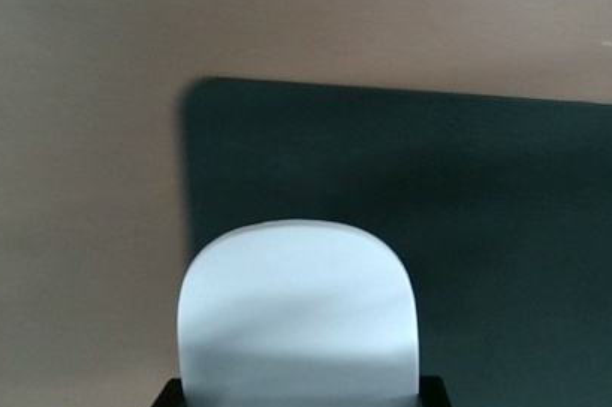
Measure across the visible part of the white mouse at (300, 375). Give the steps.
Actual span ≈ 5.9 cm
Edges: (181, 375), (418, 375)
Span in pixels = 418 − 181 = 237 px
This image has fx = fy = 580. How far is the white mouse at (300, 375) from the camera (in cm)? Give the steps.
Depth = focal length × actual span / span in pixels = 580 × 5.9 / 237 = 14.4 cm
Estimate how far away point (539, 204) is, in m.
0.18
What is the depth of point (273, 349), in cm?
14.2
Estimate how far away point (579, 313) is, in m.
0.20
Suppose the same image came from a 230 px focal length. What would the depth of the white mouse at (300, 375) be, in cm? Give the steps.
Depth = focal length × actual span / span in pixels = 230 × 5.9 / 237 = 5.7 cm
